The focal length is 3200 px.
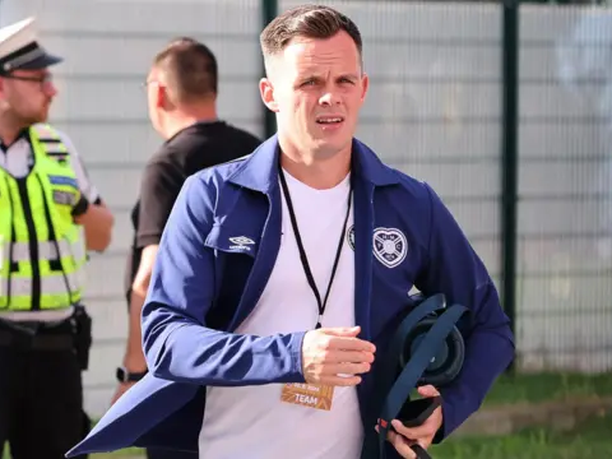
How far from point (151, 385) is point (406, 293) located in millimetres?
588

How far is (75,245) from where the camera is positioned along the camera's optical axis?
11935 mm

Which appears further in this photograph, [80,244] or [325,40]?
[80,244]

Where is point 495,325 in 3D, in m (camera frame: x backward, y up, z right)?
(-6.90, -0.21, 0.41)

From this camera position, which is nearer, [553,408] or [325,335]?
[325,335]

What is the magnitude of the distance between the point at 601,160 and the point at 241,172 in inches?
452

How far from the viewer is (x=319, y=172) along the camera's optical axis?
6.72 meters

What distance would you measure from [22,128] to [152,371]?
559 cm

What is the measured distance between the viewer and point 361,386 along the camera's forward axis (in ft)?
21.7

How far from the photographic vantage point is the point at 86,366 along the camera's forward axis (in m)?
12.2

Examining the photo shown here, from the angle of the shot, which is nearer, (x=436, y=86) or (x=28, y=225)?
(x=28, y=225)

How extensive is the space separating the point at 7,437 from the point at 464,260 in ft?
16.1

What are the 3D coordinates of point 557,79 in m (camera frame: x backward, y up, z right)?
(-17.79, 0.83, 1.40)

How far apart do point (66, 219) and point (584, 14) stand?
6.57m

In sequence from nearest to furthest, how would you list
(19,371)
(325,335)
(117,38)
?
(325,335), (19,371), (117,38)

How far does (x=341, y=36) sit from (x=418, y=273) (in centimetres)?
59

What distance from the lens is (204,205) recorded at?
6.53 metres

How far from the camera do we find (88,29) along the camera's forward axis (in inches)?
597

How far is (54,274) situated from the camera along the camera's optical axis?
11.5m

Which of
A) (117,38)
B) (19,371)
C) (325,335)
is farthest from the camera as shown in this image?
(117,38)

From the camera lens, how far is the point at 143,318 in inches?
253

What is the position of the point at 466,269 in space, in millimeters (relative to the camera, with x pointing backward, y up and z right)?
(-6877, -86, 344)

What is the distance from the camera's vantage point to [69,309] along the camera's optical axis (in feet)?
38.6
